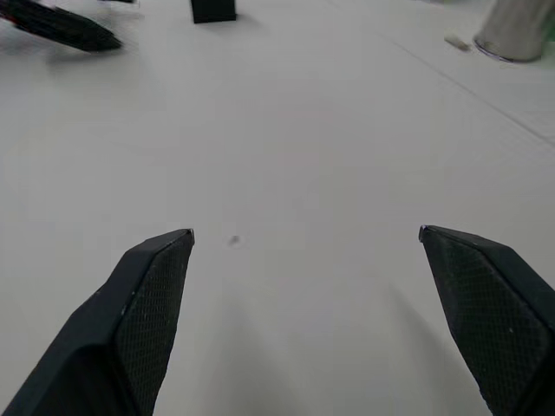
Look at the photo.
Need depth of the surface at <518, 278> from the camera. Roughly is fine.
about 7cm
From where this photo was taken, how far away is the surface at <481, 348>? Roughly is fine.
about 7cm
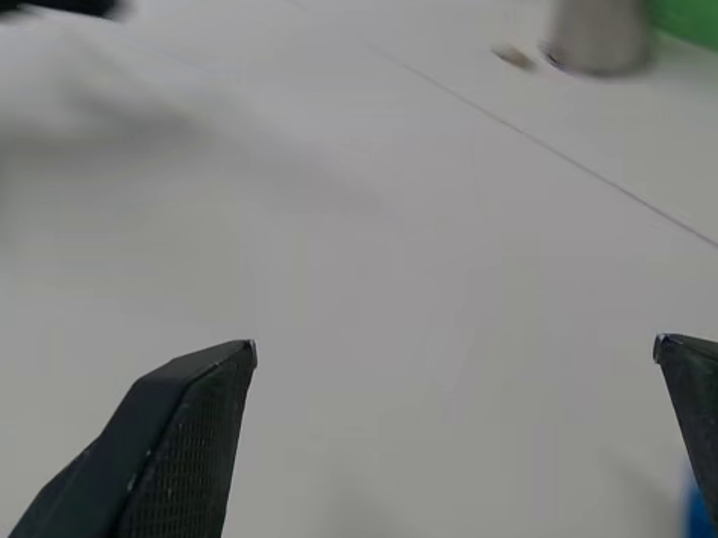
Need depth of the surface at <220, 441> from the camera. Roughly is fine.
about 8cm
From where this photo was taken, how far away is the surface at <158, 478>? Roughly is fine.
about 6cm
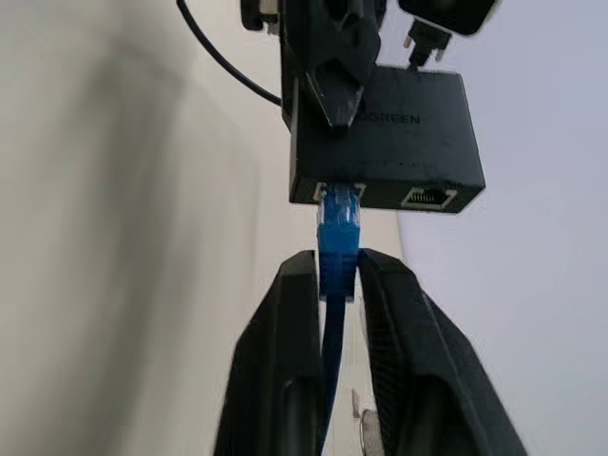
Need depth of the surface at <89, 383> from the camera. Roughly is fine.
about 14cm
From where this photo was taken, how far away is the surface at <141, 274>? Roughly is fine.
about 19cm
